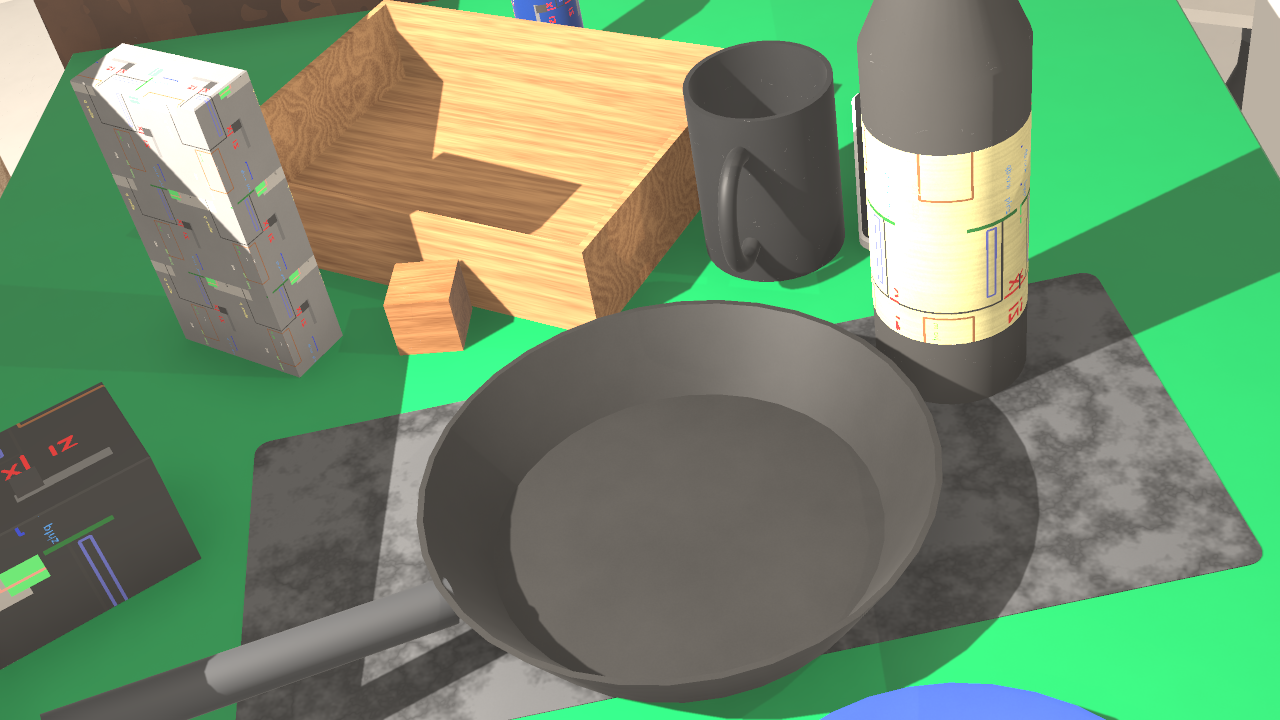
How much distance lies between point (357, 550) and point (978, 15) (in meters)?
0.38

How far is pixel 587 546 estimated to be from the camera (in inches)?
28.88

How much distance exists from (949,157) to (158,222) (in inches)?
16.84

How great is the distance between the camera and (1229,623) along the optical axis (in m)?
0.65

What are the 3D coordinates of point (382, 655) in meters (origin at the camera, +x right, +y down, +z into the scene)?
(-0.118, 0.135, 0.708)

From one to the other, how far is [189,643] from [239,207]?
0.22m

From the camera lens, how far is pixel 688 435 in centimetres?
77.9

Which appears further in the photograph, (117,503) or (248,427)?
(248,427)

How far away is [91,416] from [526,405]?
0.693ft

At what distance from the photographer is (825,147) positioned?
2.714 feet

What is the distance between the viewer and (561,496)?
2.496 ft

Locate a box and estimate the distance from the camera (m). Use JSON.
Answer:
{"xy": [210, 204], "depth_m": 0.798}

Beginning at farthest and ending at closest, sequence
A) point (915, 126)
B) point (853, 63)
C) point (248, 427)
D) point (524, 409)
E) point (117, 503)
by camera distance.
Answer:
1. point (853, 63)
2. point (248, 427)
3. point (524, 409)
4. point (117, 503)
5. point (915, 126)

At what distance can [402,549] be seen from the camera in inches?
29.75

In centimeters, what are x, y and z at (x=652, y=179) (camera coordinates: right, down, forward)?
(0.7, -10.1, 86.7)

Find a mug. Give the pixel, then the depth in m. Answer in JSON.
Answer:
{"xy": [766, 159], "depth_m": 0.813}

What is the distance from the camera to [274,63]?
1144 millimetres

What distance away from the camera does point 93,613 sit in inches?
29.53

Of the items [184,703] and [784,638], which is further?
[784,638]
